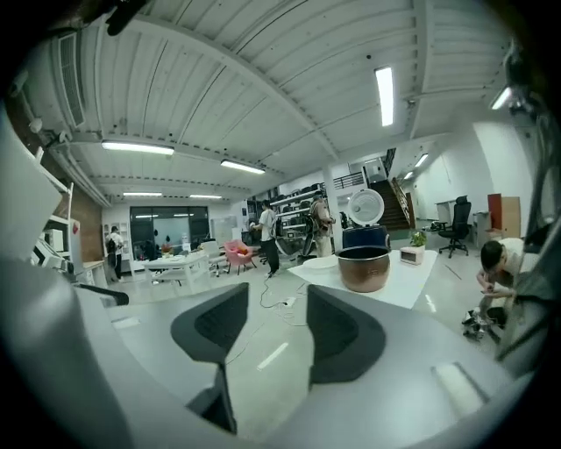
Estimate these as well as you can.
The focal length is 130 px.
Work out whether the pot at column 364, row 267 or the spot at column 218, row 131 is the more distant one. The spot at column 218, row 131, by depth.
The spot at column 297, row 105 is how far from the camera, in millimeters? Roughly 1670 millimeters from the viewpoint.
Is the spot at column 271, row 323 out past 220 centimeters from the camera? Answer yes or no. No
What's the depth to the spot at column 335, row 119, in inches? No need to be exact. I'd say 80 inches.
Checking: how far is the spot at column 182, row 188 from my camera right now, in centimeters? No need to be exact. 372 centimeters or so.
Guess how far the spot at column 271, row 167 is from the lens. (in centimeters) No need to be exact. It's about 392 centimeters away.
